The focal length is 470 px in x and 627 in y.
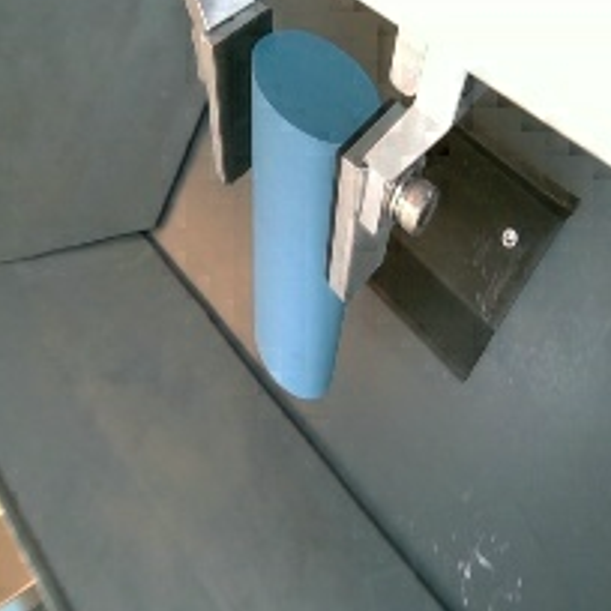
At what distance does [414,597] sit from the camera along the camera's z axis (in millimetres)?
361

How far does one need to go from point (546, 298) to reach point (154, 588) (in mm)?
324

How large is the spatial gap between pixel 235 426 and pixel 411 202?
12.85 inches

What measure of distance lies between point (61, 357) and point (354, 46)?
1.070ft

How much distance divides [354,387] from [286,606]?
13.7 cm

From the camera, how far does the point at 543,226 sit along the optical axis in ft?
1.06

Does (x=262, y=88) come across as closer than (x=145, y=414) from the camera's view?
Yes

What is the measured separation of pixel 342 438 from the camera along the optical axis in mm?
398

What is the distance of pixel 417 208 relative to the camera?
9.9cm

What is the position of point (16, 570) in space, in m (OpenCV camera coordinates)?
(-0.388, 0.268, 0.599)

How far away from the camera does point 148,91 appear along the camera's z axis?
415mm

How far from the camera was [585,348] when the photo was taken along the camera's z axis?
1.060ft

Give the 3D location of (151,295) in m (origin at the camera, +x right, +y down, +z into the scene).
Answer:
(-0.150, -0.008, 0.445)

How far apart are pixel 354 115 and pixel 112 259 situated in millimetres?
395

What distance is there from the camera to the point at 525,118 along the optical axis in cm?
33.1

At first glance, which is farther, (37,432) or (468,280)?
(37,432)

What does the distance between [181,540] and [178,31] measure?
32.2 cm

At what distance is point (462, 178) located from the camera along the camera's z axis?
342mm

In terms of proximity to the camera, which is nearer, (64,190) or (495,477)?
(495,477)

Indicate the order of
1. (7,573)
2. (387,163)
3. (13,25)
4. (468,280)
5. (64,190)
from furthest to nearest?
(7,573), (64,190), (13,25), (468,280), (387,163)

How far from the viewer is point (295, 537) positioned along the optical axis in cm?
37.0

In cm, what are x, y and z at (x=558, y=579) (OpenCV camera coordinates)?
(17.6, 14.3, 33.7)

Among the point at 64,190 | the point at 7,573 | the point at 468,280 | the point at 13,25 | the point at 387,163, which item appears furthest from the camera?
the point at 7,573
